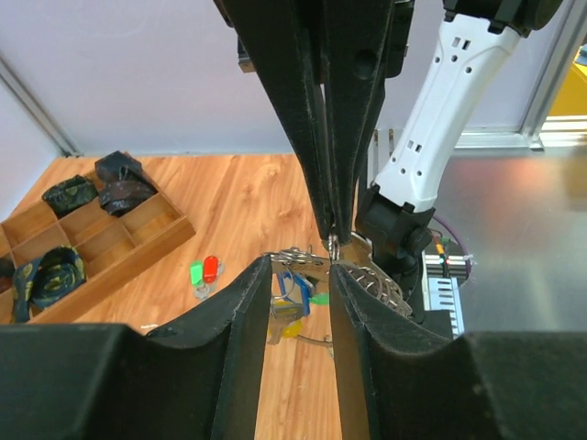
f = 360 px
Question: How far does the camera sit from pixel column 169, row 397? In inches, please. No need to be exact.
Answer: 2

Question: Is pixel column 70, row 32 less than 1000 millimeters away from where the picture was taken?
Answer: Yep

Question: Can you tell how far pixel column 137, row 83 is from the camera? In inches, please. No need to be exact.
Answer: 28

